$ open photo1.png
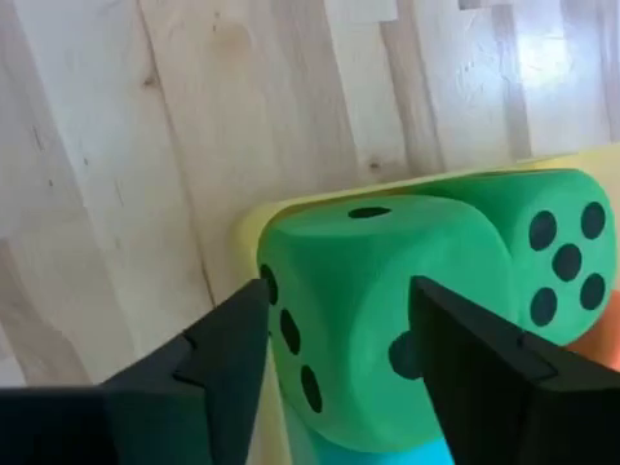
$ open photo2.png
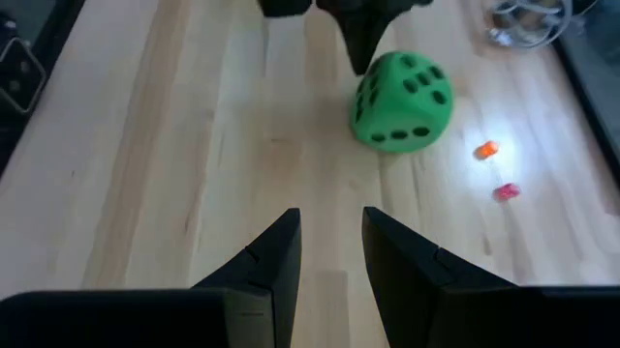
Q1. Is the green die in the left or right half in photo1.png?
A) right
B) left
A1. A

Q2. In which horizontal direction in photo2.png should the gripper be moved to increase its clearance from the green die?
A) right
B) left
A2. B

